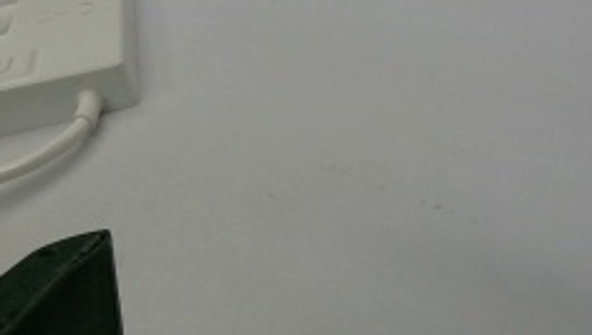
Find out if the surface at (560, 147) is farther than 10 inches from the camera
No.
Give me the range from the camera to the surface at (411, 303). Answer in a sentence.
The estimated depth of the surface at (411, 303) from the camera is 7 inches.
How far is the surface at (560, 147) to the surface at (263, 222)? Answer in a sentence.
Going straight from the surface at (560, 147) to the surface at (263, 222) covers 5 inches.
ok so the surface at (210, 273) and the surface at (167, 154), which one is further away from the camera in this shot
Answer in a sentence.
Of the two, the surface at (210, 273) and the surface at (167, 154), the farther is the surface at (167, 154).
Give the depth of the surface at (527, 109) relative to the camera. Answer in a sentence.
The depth of the surface at (527, 109) is 9 inches.
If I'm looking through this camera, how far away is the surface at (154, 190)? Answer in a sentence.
The camera sees the surface at (154, 190) at a depth of 9 inches.
